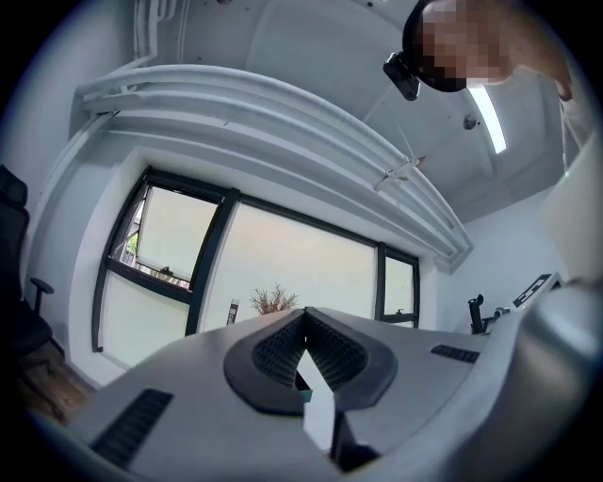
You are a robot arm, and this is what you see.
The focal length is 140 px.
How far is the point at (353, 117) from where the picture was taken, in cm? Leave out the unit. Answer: 65
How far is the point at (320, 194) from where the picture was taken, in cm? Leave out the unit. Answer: 109
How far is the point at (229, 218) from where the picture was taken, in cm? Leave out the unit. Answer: 104
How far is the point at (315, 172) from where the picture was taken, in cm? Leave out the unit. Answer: 111
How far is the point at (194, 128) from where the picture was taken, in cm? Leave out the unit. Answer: 76
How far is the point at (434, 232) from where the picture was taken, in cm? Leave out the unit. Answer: 155
